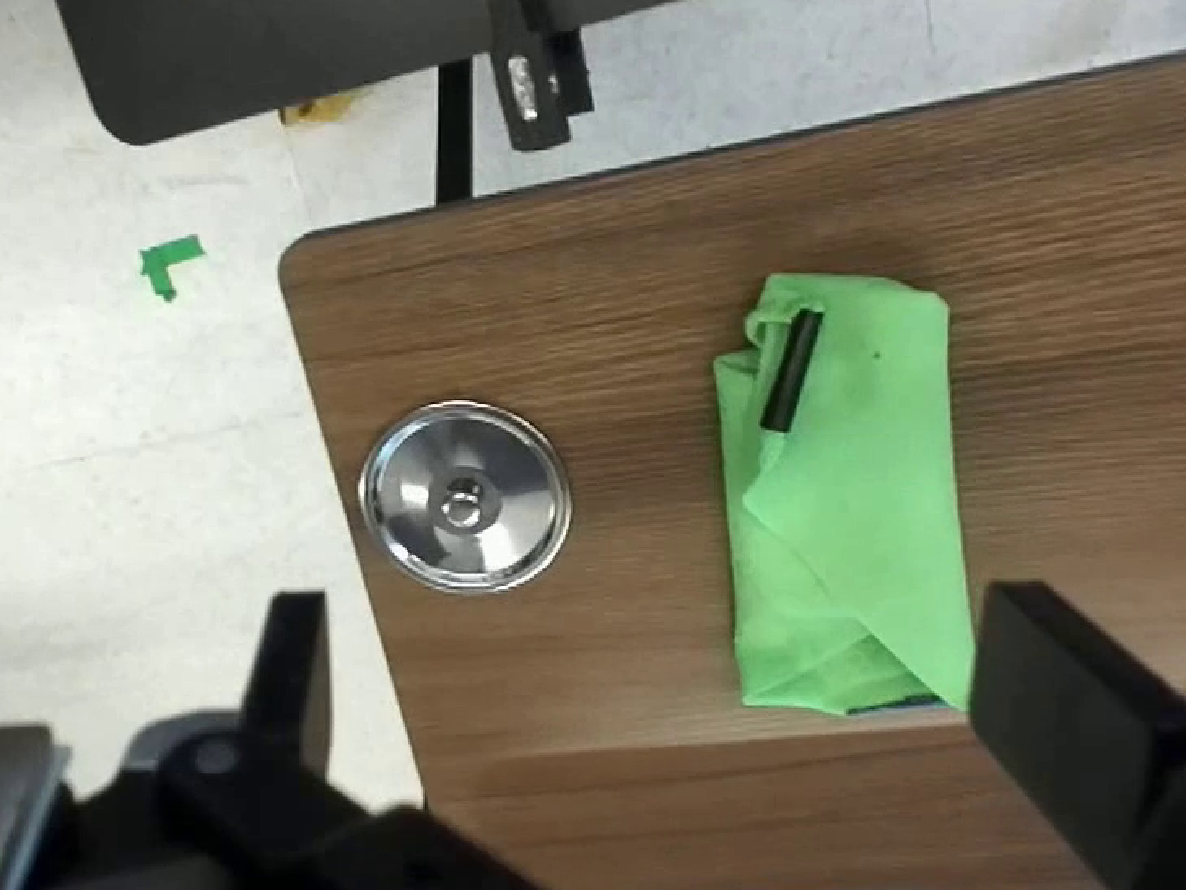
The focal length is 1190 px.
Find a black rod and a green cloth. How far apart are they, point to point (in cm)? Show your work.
Black rod: at (789, 370), depth ~ 49.3 cm
Green cloth: at (864, 514), depth ~ 52.1 cm
Difference across the image ~ 7.3 cm
Depth difference = 52.1 - 49.3 = 2.8 cm
Distance = sqrt(difference across the image**2 + depth difference**2) = sqrt(7.3**2 + 2.8**2) = 7.8 cm
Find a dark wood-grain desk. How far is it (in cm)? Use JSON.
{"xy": [619, 303], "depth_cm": 52.2}
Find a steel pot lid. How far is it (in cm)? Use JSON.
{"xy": [464, 497], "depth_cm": 56.8}
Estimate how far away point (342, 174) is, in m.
1.29
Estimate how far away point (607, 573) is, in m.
0.57
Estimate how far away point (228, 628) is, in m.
1.57
